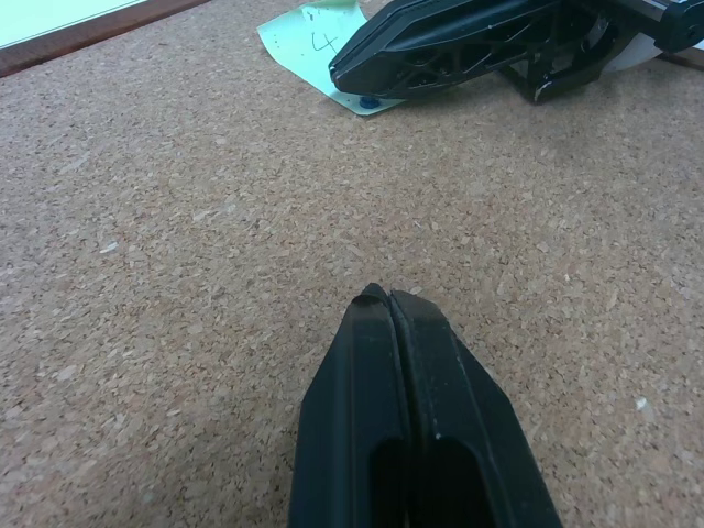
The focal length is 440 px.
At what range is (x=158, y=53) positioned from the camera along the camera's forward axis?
184 millimetres

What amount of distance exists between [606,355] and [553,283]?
0.022 metres

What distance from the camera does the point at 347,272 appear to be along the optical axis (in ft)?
0.375

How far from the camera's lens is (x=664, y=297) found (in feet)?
0.377

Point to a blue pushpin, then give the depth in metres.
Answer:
(367,102), 0.164 metres

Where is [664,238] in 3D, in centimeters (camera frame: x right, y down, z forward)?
(9.4, -0.9, 12.9)

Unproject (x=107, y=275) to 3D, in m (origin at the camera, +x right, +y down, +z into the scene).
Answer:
(-0.063, 0.002, 0.110)

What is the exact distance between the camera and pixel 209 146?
0.145 meters

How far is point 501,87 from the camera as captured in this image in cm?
17.9

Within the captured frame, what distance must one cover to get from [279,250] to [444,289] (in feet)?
0.149

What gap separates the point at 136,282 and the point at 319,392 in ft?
0.214

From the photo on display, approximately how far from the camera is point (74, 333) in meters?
0.099

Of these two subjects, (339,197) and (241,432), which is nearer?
(241,432)

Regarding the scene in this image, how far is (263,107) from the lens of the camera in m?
0.161

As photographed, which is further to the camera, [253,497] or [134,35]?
[134,35]

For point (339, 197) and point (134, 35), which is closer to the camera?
point (339, 197)

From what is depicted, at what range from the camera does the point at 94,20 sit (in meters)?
0.198

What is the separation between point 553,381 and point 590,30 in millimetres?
134
